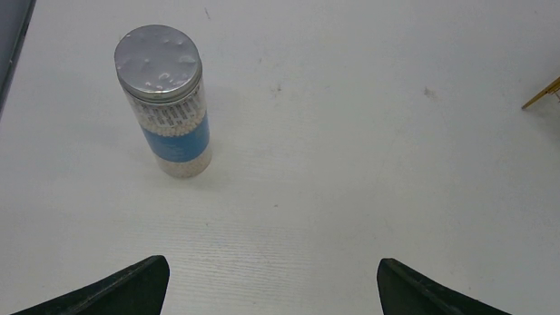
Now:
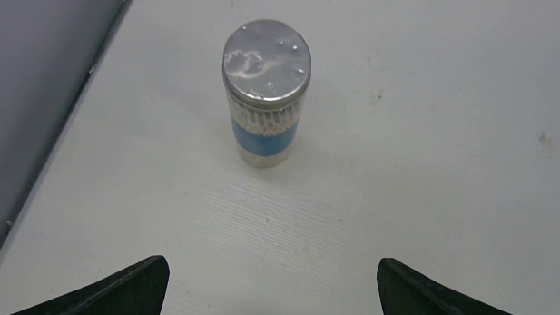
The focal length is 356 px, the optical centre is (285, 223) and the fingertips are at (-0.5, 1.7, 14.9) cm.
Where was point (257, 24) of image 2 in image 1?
[140, 31]
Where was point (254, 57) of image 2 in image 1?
[144, 59]
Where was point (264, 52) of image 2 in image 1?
[153, 52]
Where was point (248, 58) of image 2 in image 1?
[139, 61]
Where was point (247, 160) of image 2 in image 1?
[171, 172]
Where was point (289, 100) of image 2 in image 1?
[187, 89]
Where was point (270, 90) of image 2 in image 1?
[166, 82]
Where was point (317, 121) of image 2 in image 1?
[228, 123]
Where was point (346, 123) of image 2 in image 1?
[256, 119]
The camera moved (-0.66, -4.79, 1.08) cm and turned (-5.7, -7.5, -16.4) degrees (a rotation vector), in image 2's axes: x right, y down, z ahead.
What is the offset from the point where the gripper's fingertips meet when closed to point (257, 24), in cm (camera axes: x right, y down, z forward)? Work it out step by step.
Same point in image 1: (140, 31)
Lens distortion: small
Corrected for the turn = (140, 31) rotated by (5.7, 7.5, 16.4) degrees = (250, -38)
Disparity in y = -38 - 24 = -62 px
Pixels from centre = -38 - 223 = -261 px
Depth = (focal length * move down - pixels from centre * move ahead) / disparity = (356 * (-4.79) - (-261) * 1.08) / (-62) = (-1705.24 - (-281.88)) / (-62) = -1423.36 / (-62) = 23.0 cm
Right of the camera: about -1.9 cm
Down from the camera: about -13.0 cm
From the fingertips = (right, down, depth) - fingertips = (-1.9, -13.0, 23.0) - (-0.5, 1.7, 14.9) = (-1.4, -14.7, 8.1) cm
Is that point where the fingertips would close? no
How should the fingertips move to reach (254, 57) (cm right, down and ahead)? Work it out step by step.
Same point in image 1: (144, 59)
Lens distortion: small
Corrected for the turn = (144, 59) rotated by (5.7, 7.5, 16.4) degrees = (246, -7)
Disparity in y = -7 - 57 = -64 px
Pixels from centre = -7 - 223 = -230 px
Depth = (focal length * move down - pixels from centre * move ahead) / disparity = (356 * (-4.79) - (-230) * 1.08) / (-64) = (-1705.24 - (-248.4)) / (-64) = -1456.84 / (-64) = 22.8 cm
Right of the camera = (x - centre x) * depth / focal length = (254 - 285) * 22.8 / 356 = -2.0 cm
Down from the camera = (y - centre y) * depth / focal length = (57 - 223) * 22.8 / 356 = -10.6 cm
From the fingertips = (right, down, depth) - fingertips = (-2.0, -10.6, 22.8) - (-0.5, 1.7, 14.9) = (-1.5, -12.3, 7.9) cm
Is that point where the fingertips would close? no
